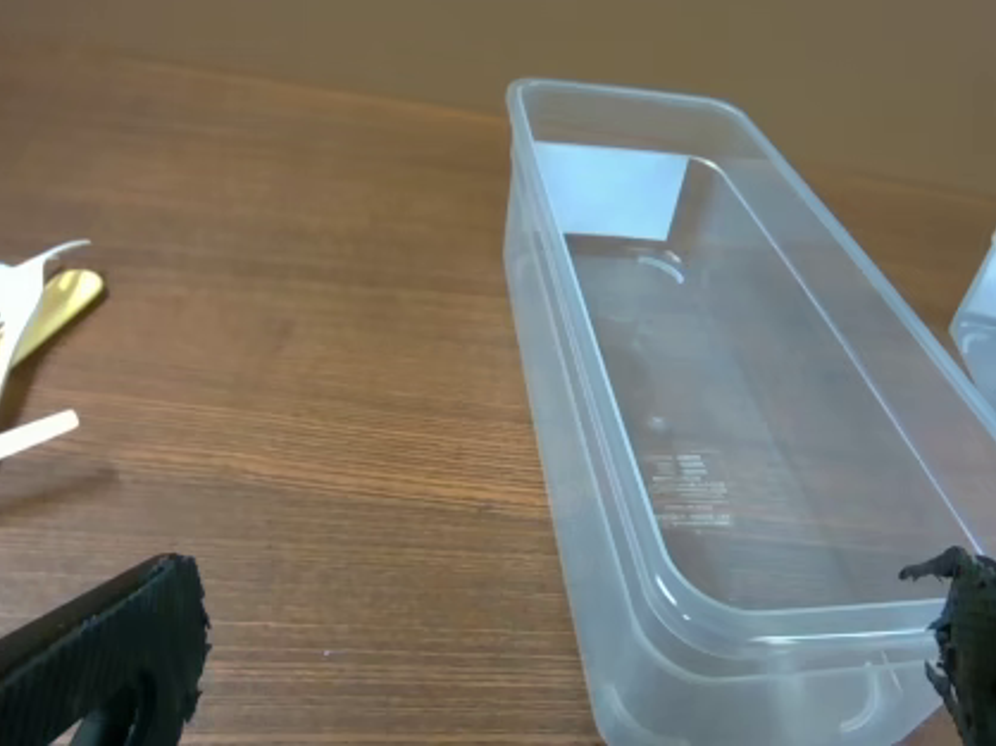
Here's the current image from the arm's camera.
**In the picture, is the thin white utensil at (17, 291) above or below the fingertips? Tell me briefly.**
In the picture, the thin white utensil at (17, 291) is above the fingertips.

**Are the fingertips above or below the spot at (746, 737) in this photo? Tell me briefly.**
The fingertips appear above the spot at (746, 737) in the photo.

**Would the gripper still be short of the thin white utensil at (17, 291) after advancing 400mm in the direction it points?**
Nope.

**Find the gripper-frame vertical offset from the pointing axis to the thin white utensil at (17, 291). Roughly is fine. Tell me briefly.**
You'd move 61mm down.

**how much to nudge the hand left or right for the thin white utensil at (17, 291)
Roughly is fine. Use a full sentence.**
To be in line with the thin white utensil at (17, 291), the fingertips should slide 239mm to the left.

